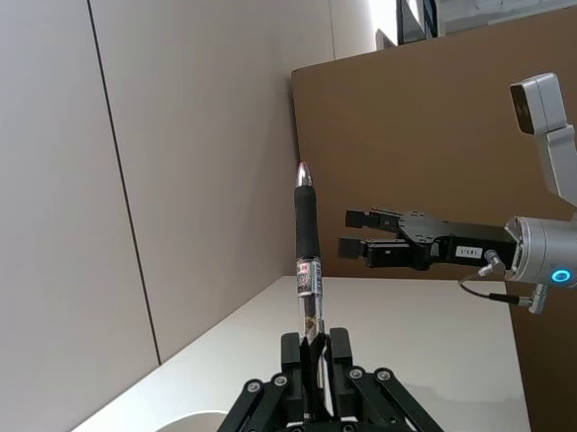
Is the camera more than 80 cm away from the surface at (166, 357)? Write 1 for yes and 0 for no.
0
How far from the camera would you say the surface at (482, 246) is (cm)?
32.5 cm.
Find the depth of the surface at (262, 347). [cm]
That's 62.7 cm.
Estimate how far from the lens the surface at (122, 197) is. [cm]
55.2 cm.
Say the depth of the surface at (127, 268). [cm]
It's 55.5 cm away.
